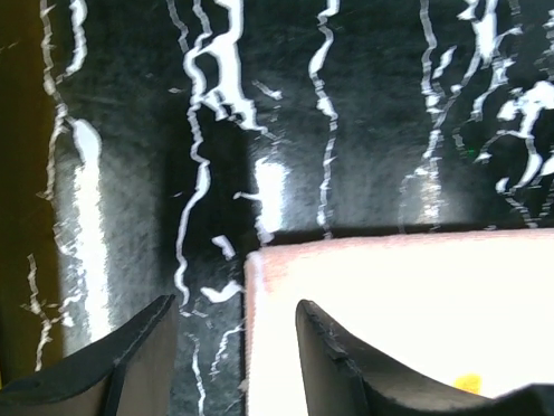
Left of the end effector or right of it, where's the towel located at (490, 312)?
Right
Could you estimate how far the towel located at (490, 312) is from the camera, in metres?
0.21 meters
